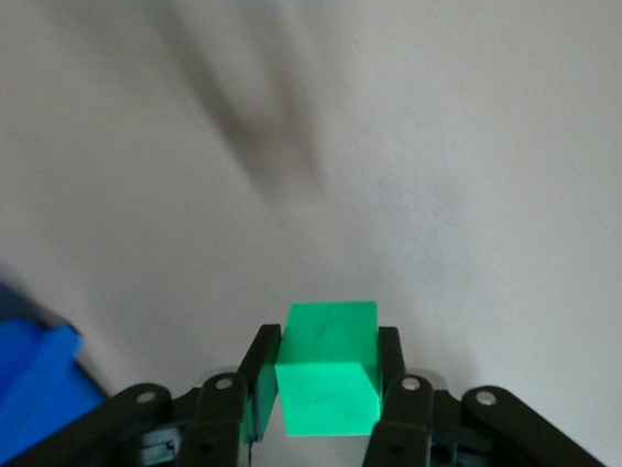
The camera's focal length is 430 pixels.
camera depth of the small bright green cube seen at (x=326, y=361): 13.0 cm
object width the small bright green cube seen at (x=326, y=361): 3.2 cm
